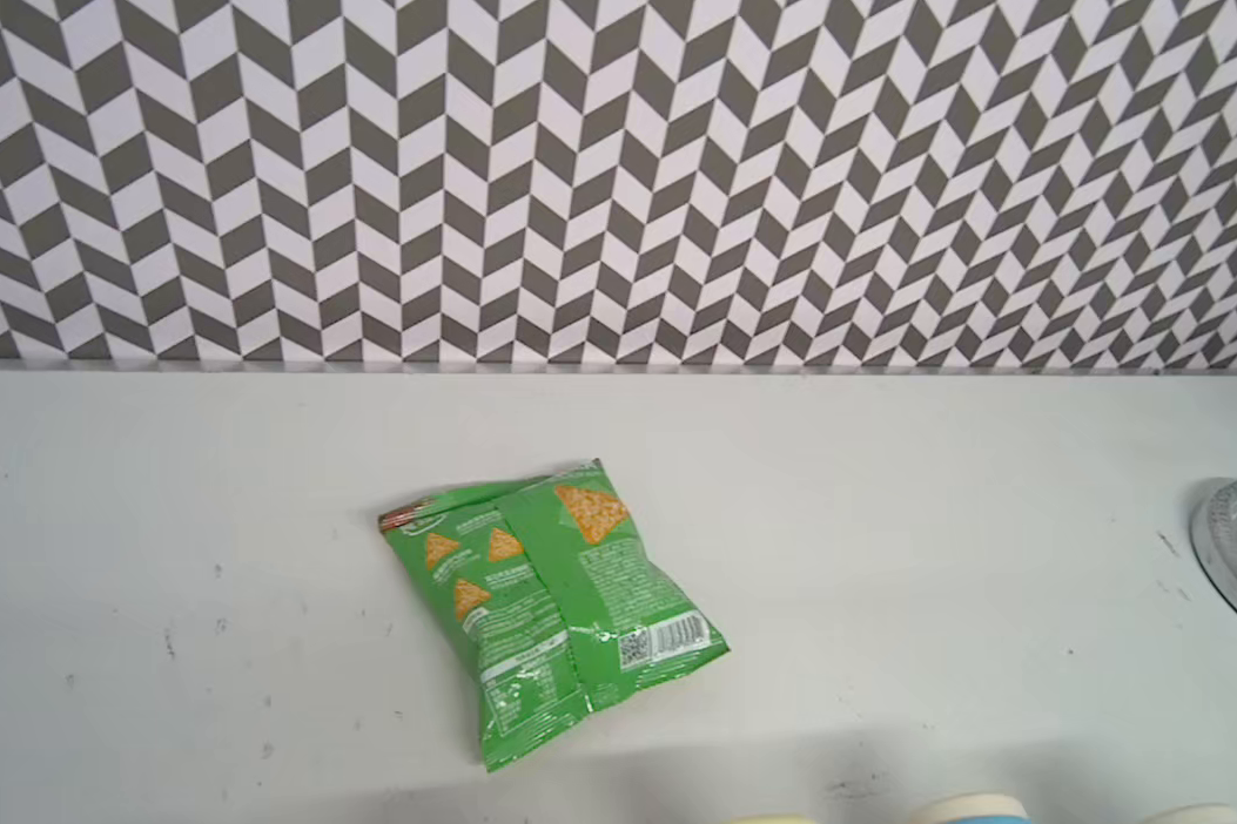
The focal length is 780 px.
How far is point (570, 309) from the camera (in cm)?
52.8
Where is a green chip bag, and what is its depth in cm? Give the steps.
Position in the image: (570, 627)
Endpoints: (495, 484), (607, 707)
Span in the image = √((607 - 495)² + (707 - 484)²) = 250 px
Real span ≈ 12.2 cm
Distance from the camera = focal length · real span / span in the image = 780 · 12.2 / 250 = 38.1 cm
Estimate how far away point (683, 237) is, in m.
0.504
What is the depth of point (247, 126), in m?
0.410
